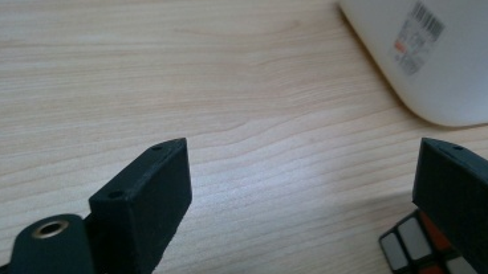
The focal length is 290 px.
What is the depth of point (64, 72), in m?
0.18
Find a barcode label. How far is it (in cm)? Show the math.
Pixel: (419, 37)
Edges: (402, 67), (430, 10)
Apparent span = √((430 - 402)² + (67 - 10)²) = 64 px
True span ≈ 3.6 cm
Distance from the camera = focal length · true span / apparent span = 290 · 3.6 / 64 = 16.3 cm
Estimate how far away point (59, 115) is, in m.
0.16
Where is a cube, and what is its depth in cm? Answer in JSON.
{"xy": [418, 253], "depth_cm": 11.5}
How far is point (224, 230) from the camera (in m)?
0.14
